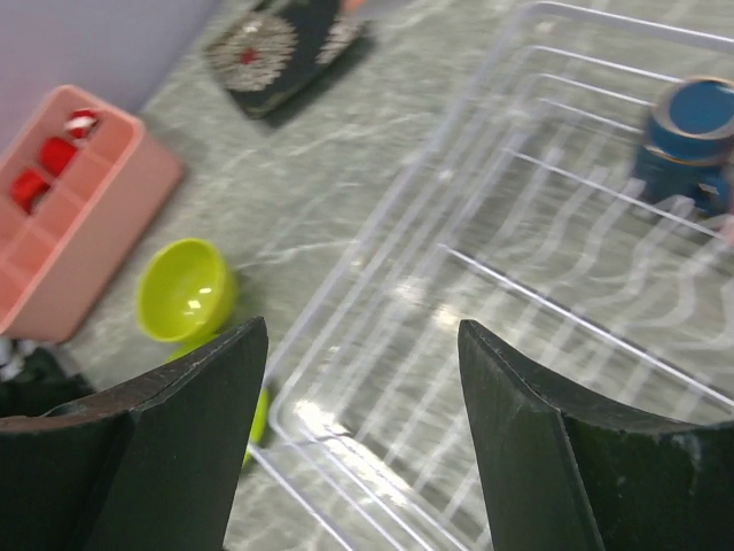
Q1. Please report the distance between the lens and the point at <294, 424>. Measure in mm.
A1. 431

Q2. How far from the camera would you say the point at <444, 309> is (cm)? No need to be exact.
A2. 42

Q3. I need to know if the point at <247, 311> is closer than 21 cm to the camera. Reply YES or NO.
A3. NO

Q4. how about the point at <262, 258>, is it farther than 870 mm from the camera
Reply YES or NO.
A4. NO

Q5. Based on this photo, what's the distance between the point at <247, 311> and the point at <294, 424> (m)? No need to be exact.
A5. 0.14

